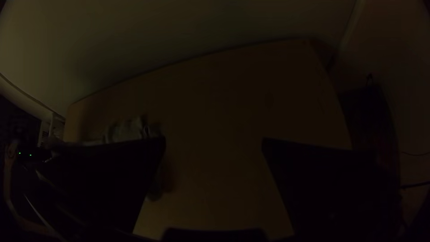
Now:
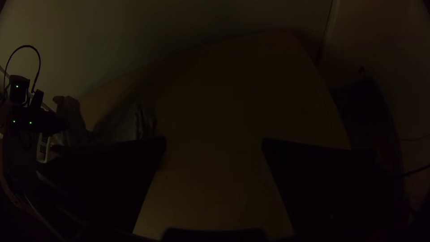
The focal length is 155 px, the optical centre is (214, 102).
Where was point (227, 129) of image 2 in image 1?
[239, 155]
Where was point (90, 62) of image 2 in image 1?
[88, 66]
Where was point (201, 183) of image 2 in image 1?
[211, 206]
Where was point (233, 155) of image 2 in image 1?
[244, 182]
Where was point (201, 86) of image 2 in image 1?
[212, 103]
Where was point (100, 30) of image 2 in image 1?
[96, 33]
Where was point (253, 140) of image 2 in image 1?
[265, 168]
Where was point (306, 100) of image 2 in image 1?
[321, 127]
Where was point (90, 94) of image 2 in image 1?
[90, 97]
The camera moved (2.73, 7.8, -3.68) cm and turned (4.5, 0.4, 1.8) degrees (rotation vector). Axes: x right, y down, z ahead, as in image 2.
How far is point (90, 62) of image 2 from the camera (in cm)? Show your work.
In image 1: (88, 66)
Lens distortion: too large to triangulate
Depth by eye ≈ 47.4 cm
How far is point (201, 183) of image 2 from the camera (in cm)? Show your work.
In image 1: (211, 206)
Lens distortion: too large to triangulate
Depth by eye ≈ 30.1 cm
